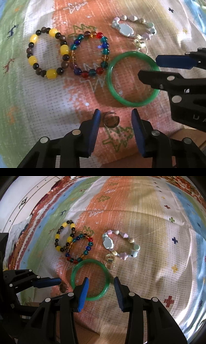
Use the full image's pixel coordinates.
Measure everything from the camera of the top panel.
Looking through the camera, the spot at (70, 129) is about 4.7 inches away.
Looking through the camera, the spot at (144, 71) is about 4.5 inches away.
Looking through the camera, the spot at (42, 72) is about 5.0 inches away.
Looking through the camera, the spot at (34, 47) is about 5.5 inches away.
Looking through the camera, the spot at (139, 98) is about 5.2 inches away.
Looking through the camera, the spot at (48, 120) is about 4.7 inches away.
